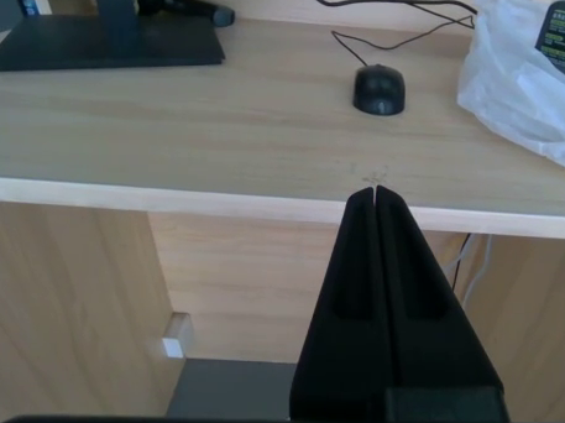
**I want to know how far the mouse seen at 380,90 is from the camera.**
about 40.3 cm

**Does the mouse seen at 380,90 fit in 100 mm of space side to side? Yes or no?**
yes

